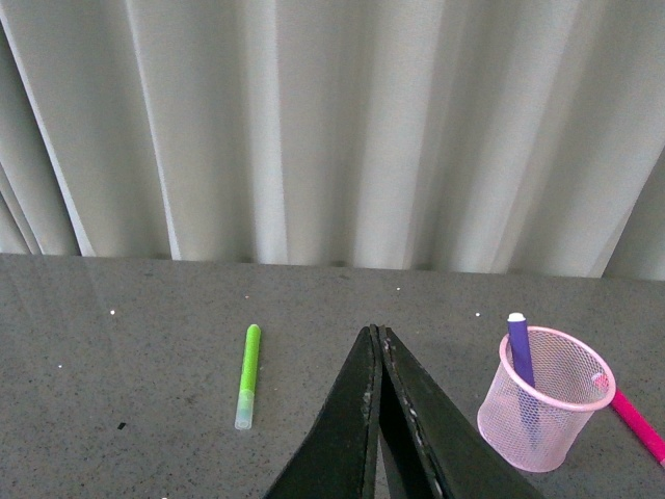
camera to pixel (26,113) distance pls
Round it. Answer in a sentence. Answer: Its depth is about 0.51 meters.
Say how much deeper pixel (296,110) sits than pixel (112,377). Round it. Answer in a sentence. Answer: It's 0.07 meters deeper.
How much is the distance from pixel (27,441) to pixel (590,122)? Round it. Tell me briefly. Answer: Looks like 0.72 meters.
How much farther than pixel (27,441) is pixel (240,96) from the camera? Round it. Tell me briefly. Answer: Approximately 0.16 meters.
Let me know the depth of pixel (334,438). Round it. Answer in a sentence. Answer: I'd estimate 0.06 meters.
